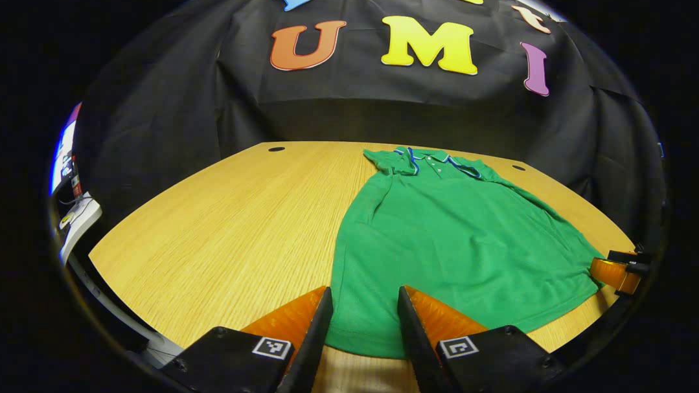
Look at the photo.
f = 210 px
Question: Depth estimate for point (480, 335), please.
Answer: 56 mm from the camera.

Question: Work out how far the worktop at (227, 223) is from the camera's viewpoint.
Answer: 233 mm, roughly.

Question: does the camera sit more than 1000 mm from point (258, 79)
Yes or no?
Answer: No.

